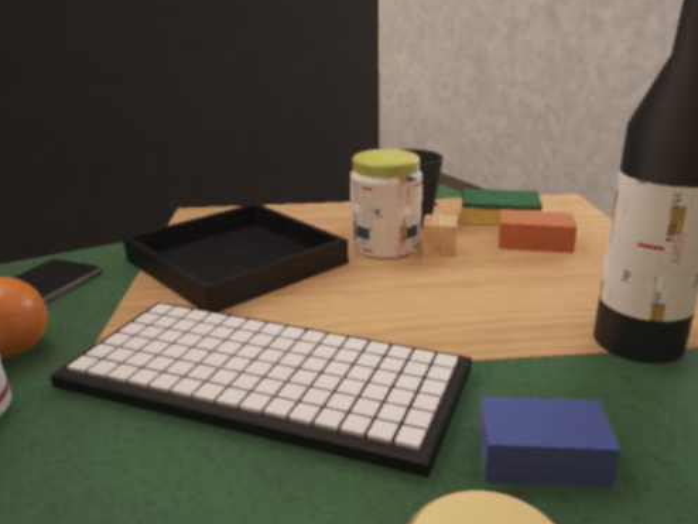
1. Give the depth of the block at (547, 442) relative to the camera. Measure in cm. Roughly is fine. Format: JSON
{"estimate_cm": 37}
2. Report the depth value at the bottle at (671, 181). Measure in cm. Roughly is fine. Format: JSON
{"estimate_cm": 43}
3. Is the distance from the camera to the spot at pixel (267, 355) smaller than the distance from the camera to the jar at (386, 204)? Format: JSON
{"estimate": true}
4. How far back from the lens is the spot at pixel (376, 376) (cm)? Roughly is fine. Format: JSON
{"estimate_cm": 46}
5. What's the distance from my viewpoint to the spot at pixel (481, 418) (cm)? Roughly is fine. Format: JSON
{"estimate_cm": 41}
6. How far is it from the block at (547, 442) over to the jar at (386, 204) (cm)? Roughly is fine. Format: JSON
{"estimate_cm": 36}
